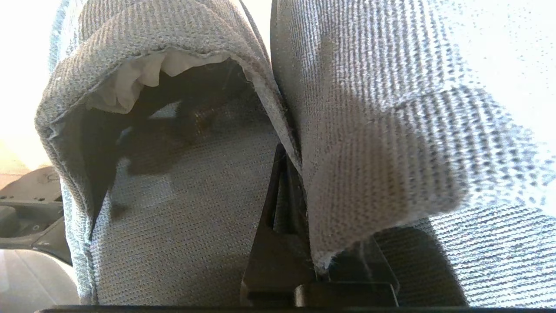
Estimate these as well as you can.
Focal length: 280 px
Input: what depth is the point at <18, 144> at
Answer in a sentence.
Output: The point at <18, 144> lies at roughly 18.4 inches from the camera.
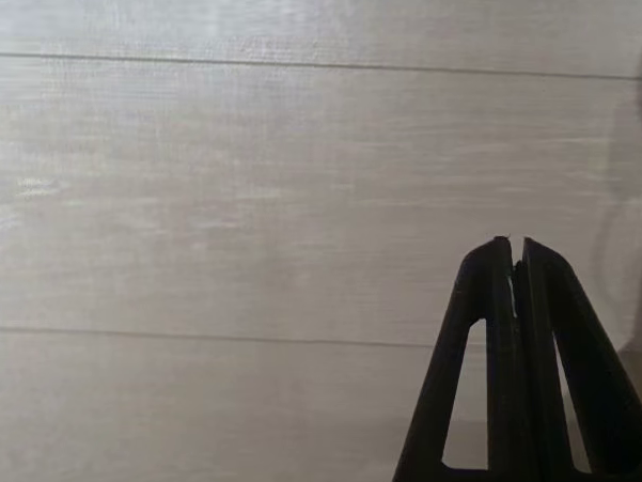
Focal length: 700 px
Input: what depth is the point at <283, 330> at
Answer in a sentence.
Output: The point at <283, 330> lies at roughly 20.8 inches from the camera.
